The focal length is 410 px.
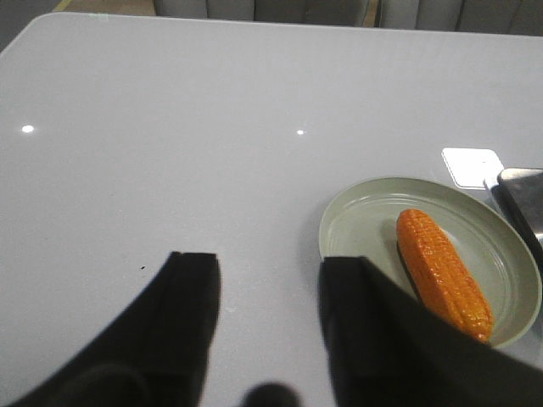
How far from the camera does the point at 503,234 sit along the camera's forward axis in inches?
16.17

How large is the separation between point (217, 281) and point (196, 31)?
2.370ft

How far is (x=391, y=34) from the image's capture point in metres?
0.792

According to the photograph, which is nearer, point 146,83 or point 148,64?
point 146,83

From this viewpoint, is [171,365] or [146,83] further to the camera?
[146,83]

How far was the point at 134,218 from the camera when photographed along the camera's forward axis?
42.8 cm

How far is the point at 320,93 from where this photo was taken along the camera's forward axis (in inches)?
24.57

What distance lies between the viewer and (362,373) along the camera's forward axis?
78 mm

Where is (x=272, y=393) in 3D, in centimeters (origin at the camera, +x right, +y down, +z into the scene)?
(0.0, 15.6, 31.4)

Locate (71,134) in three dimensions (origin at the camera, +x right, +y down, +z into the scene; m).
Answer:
(-0.249, -0.062, 0.520)

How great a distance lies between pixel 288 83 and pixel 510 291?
1.346 feet

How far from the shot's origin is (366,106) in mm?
607

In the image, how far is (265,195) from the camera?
461 millimetres

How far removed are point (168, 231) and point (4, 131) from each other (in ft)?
0.886

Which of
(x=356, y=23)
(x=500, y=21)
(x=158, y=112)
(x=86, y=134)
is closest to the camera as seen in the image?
(x=86, y=134)

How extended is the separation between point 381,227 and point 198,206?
0.192 metres

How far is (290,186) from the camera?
473 millimetres

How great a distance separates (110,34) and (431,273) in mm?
650

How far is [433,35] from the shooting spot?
2.625 feet

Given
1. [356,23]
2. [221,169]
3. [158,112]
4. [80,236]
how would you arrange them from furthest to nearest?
[356,23] → [158,112] → [221,169] → [80,236]

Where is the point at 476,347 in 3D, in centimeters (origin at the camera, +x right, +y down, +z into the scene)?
(3.6, 2.9, 7.4)

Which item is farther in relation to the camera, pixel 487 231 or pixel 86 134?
pixel 86 134

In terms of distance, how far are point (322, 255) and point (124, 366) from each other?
309 mm
